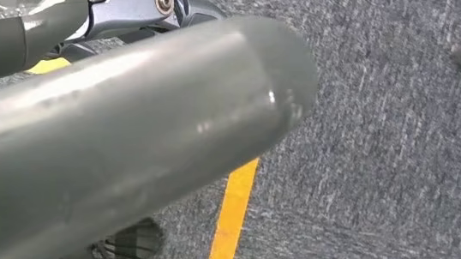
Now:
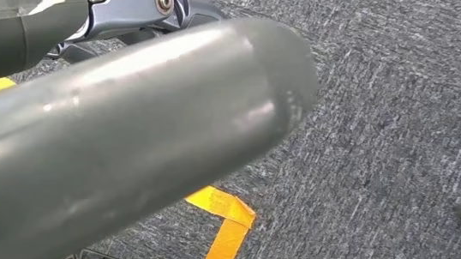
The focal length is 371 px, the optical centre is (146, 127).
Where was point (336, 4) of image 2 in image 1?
out of view
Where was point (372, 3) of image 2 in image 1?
out of view
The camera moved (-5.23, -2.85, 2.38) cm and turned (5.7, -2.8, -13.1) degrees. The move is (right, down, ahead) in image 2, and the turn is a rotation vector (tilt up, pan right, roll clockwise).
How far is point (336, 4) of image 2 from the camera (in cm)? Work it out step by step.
In image 1: out of view, so can't triangulate
Depth by eye ≈ 46.0 cm
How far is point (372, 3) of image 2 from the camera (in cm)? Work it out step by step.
In image 1: out of view, so can't triangulate
Depth by eye ≈ 45.4 cm
